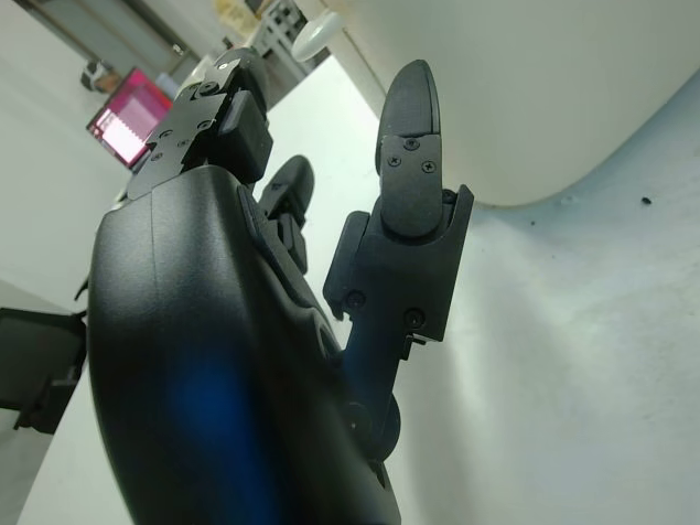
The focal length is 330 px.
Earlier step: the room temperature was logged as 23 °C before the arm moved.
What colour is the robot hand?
The robot hand is black.
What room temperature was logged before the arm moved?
The logged room temperature was 23 °C.
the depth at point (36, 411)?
40.6 inches
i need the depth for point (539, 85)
5.2 inches
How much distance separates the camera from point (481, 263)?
7.0 inches
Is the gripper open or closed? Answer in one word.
Open
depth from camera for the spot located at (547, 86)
5.2 inches
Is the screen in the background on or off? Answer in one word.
On
